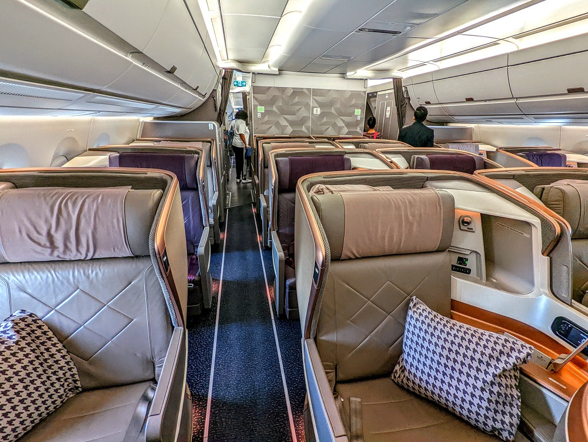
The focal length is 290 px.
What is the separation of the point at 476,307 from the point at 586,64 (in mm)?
3596

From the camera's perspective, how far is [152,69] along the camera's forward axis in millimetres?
2506

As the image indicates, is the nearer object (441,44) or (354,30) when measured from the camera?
(354,30)

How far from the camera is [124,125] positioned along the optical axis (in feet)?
17.6

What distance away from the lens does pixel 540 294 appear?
1399 mm

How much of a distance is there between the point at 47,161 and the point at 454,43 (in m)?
6.03

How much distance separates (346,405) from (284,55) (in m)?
6.29

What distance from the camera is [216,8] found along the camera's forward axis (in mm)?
3689

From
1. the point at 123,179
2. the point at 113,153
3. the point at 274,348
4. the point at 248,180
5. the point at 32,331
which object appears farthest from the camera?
the point at 248,180

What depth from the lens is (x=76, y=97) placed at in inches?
83.9

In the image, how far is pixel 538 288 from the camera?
1.41m

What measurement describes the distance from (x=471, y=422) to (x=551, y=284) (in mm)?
735

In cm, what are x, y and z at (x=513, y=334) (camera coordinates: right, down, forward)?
(111, 57, 148)

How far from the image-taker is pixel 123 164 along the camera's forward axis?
9.11 ft

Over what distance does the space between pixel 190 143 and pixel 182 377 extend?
414cm

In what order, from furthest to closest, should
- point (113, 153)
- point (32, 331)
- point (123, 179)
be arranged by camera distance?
point (113, 153) → point (123, 179) → point (32, 331)

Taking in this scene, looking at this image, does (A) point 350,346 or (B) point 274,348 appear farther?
(B) point 274,348

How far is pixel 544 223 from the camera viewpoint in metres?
1.39

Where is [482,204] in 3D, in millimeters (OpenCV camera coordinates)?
(1030, -88, 1608)

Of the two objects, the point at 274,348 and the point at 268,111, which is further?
the point at 268,111

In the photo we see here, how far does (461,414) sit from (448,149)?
3.41 meters

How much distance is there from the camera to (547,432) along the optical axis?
1137 millimetres

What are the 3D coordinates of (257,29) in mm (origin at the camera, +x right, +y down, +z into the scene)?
(-538, -2802, 4309)
